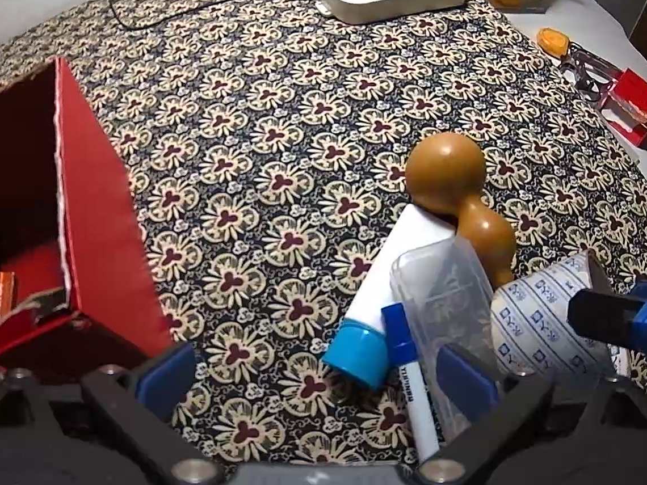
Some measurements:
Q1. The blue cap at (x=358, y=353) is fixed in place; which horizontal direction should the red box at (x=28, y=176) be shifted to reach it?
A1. Right

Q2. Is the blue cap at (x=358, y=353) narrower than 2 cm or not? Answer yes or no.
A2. No

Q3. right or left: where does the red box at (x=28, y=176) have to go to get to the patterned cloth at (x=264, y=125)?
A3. Right

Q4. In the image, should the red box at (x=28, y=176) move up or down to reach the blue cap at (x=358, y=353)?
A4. Down

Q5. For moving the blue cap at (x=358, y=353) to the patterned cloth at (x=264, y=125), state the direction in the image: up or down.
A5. Up

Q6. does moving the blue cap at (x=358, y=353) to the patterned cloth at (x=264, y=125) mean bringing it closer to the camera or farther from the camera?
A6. Farther

